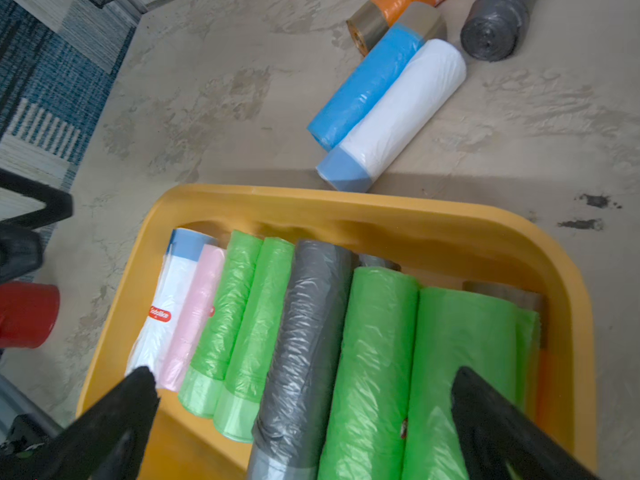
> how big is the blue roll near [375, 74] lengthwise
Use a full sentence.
The estimated length of the blue roll near [375, 74] is 12.9 cm.
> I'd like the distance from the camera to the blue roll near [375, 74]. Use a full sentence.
The blue roll near [375, 74] is at a depth of 28.2 cm.
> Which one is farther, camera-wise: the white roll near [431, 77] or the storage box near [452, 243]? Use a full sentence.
Seen from the camera, of the white roll near [431, 77] and the storage box near [452, 243] the further one is the white roll.
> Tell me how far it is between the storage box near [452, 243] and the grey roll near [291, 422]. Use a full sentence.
The storage box near [452, 243] and the grey roll near [291, 422] are 15.4 cm apart.
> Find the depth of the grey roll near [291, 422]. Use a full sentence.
From where the picture was taken, the grey roll near [291, 422] is about 17.3 cm away.
